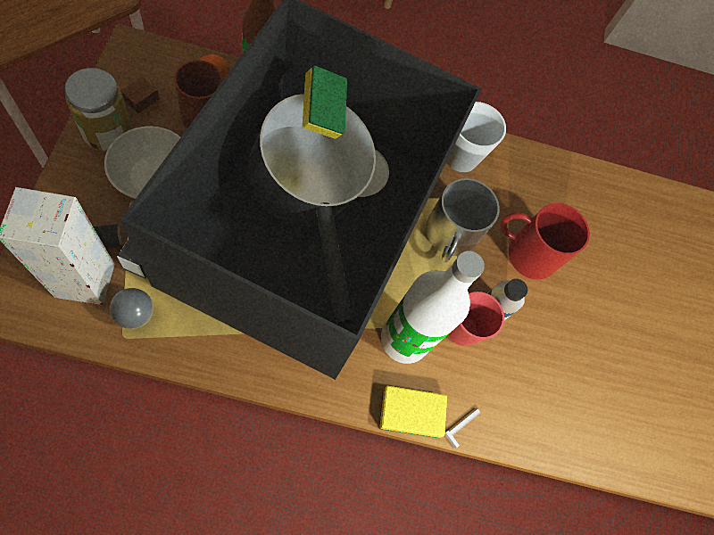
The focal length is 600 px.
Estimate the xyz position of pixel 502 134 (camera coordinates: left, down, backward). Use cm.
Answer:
(-23.2, -21.2, -95.8)

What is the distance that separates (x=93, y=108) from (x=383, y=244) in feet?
1.527

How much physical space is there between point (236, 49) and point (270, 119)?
1367 millimetres

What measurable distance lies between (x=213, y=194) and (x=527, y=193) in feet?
1.726

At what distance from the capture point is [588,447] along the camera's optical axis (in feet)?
2.916

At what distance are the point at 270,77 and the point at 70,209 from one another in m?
0.382

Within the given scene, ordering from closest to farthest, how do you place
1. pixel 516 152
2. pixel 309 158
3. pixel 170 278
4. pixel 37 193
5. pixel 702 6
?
pixel 37 193 < pixel 170 278 < pixel 309 158 < pixel 516 152 < pixel 702 6

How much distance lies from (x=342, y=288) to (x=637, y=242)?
56.9 centimetres

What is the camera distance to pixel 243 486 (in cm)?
157.2

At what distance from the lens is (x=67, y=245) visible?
2.264 ft

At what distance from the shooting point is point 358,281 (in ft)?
3.039

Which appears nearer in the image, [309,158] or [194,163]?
[194,163]

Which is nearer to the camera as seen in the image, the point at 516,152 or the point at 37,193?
the point at 37,193

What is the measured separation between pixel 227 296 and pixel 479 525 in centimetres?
120.4

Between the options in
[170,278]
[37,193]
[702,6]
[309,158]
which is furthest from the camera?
[702,6]

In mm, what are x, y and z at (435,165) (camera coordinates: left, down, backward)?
(-132, -171, -1007)

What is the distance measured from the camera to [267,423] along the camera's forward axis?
1640 millimetres

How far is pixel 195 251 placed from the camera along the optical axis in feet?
2.966

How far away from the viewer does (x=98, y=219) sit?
2.963ft

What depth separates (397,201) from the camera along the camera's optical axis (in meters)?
0.989

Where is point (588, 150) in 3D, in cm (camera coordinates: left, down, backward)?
(-82.9, -42.0, -215.6)

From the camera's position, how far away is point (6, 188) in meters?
1.772
